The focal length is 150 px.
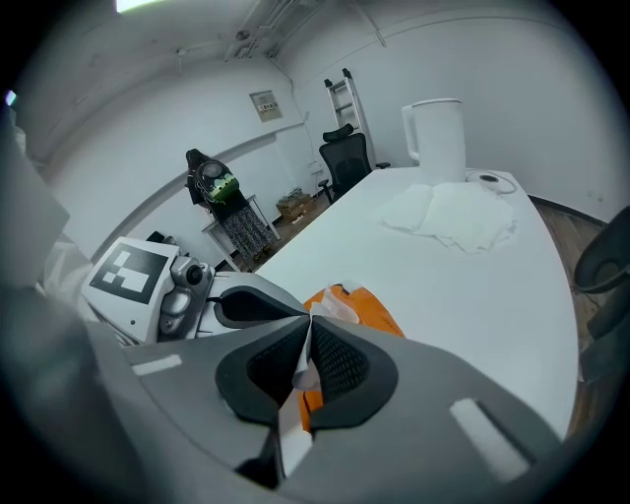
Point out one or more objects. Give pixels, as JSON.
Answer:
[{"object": "white tissue", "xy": [337, 304]}, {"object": "orange pack", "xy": [373, 314]}]

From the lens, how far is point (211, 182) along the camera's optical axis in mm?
1111

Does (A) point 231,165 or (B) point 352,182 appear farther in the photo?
(A) point 231,165

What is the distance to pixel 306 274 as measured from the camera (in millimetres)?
302

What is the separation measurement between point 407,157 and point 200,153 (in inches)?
97.71

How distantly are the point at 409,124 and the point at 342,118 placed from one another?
6.923 ft

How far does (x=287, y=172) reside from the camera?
2379 millimetres

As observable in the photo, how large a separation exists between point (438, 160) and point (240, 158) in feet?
7.781

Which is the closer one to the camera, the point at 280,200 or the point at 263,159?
the point at 263,159

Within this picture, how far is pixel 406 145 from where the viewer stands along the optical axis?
152.9cm

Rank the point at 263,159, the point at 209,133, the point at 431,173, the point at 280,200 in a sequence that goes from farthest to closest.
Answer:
the point at 280,200 > the point at 263,159 > the point at 209,133 > the point at 431,173

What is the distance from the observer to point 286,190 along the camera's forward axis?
2.482 m

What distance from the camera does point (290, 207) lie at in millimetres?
2342

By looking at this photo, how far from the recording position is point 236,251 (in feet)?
7.186

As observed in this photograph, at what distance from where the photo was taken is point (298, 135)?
2242 millimetres

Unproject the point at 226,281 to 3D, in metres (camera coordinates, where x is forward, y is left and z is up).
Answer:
(0.151, 0.100, -0.038)

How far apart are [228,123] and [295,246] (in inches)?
93.28

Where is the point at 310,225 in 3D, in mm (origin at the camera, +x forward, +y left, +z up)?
(444, 16, 66)
